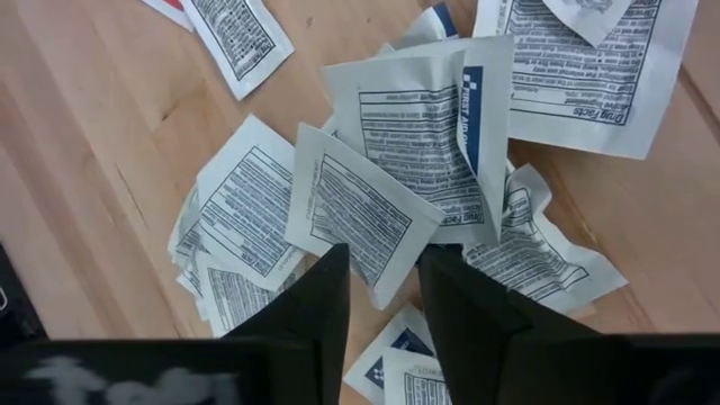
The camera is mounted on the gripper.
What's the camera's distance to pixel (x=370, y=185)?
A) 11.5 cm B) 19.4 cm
A) 11.5 cm

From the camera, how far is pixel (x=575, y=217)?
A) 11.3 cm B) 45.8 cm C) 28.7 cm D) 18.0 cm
A) 11.3 cm

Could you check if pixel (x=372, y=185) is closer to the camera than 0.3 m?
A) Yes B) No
A) Yes

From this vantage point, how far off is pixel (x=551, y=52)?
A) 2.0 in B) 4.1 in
B) 4.1 in

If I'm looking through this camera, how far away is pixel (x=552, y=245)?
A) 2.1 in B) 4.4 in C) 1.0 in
B) 4.4 in

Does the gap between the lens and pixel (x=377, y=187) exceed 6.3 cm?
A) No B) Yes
B) Yes

